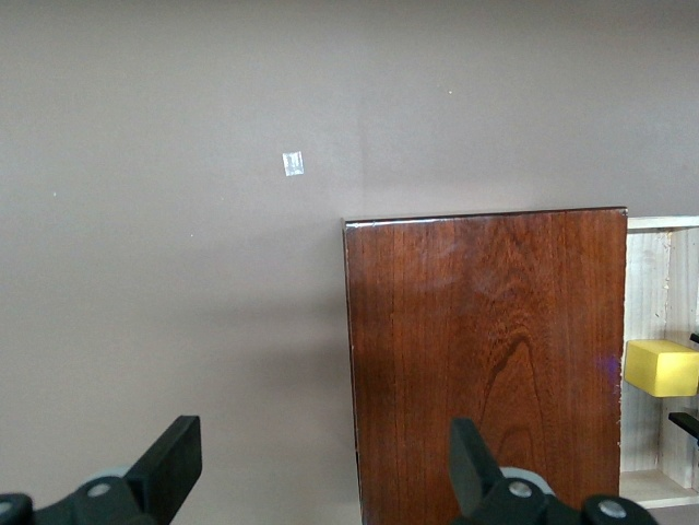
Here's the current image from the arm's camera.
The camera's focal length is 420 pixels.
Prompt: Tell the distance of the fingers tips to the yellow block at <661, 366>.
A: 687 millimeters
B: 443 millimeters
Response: B

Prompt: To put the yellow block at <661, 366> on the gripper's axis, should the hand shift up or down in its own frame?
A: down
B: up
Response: A

